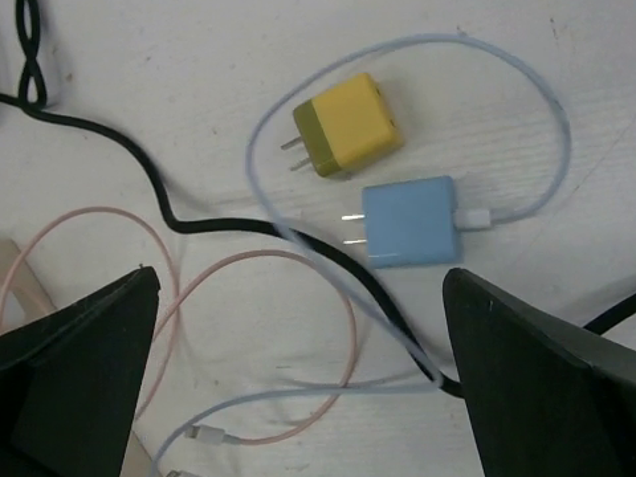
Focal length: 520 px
Query: I'd like the distance from the camera to pixel 453,109. Roughly is fine. Write numbers in words.
Result: Twenty-seven centimetres.
Query: Straight-line distance, pixel 537,316 to pixel 626,139? Roughly is fine. Write numbers in words.
Result: Seventeen centimetres.
Query: Which of these is closer to the viewer: pixel 296,159 or pixel 537,316?
Result: Pixel 537,316.
Query: which one is more distant pixel 626,139 or pixel 396,175
Result: Pixel 396,175.
Query: closer one? pixel 129,166 / pixel 535,323
Result: Pixel 535,323.
Query: What's the 3D distance pixel 296,159 to pixel 453,109? Roughly is fine. Write numbers in words.
Result: Nine centimetres.
